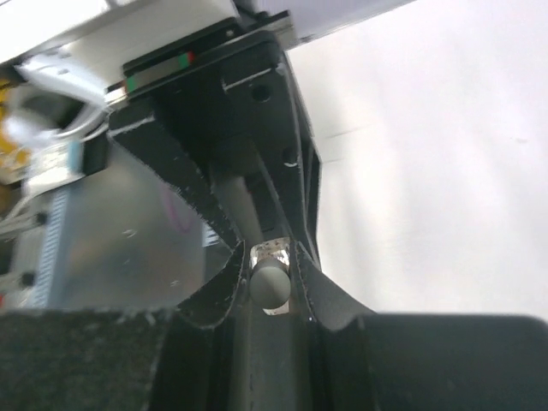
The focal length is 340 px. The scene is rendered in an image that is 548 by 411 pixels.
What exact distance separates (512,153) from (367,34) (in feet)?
0.962

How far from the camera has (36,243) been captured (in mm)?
661

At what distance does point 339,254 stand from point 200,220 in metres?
0.226

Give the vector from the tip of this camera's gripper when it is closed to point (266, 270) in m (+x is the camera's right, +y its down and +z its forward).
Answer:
(-0.002, 0.004, -0.029)

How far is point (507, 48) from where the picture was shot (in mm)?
436

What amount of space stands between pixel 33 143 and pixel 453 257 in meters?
0.750

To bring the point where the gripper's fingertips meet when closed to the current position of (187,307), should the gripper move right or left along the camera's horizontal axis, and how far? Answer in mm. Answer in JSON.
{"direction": "left", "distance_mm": 20}

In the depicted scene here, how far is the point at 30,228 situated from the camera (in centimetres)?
68.2

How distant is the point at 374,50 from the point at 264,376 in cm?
49.4

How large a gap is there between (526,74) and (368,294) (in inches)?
13.38

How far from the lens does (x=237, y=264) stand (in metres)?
0.112

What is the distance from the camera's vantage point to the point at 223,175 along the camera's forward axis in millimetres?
171

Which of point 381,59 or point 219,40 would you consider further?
point 381,59

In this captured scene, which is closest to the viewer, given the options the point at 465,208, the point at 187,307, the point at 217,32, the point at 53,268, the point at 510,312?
the point at 187,307

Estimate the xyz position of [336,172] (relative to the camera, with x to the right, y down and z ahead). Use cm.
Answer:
(8.6, -5.2, 46.7)

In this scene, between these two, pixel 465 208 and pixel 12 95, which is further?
pixel 12 95

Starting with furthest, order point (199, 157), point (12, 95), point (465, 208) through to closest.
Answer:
point (12, 95), point (465, 208), point (199, 157)

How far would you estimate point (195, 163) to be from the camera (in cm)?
14.5

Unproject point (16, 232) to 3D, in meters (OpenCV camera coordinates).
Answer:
(-0.545, 0.047, 0.698)

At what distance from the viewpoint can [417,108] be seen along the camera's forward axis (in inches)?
17.92

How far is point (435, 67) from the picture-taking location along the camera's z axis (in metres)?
0.467

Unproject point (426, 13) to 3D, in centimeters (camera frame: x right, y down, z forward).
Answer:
(23.3, -30.2, 50.7)

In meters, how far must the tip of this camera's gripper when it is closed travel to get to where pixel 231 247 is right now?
0.031

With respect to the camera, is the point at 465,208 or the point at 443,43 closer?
the point at 465,208

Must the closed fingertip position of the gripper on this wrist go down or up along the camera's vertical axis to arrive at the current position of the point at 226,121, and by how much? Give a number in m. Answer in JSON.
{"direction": "up", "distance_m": 0.058}

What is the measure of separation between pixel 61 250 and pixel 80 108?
0.988 ft

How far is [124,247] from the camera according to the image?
567 millimetres
